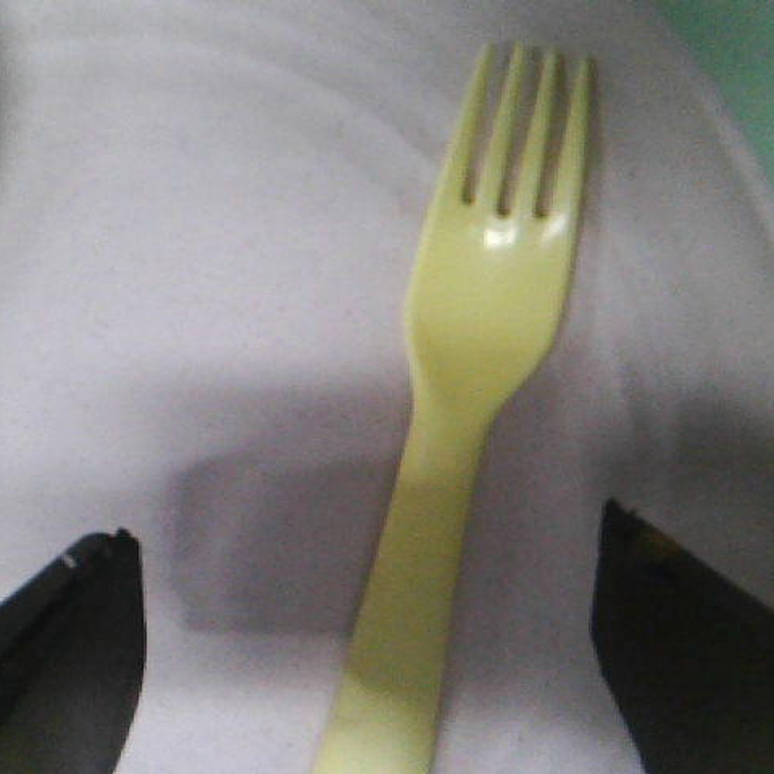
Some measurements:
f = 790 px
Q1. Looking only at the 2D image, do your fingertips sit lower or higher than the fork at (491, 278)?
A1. Lower

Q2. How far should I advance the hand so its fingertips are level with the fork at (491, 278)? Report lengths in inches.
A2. 1.2 in

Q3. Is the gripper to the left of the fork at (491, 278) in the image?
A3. Yes

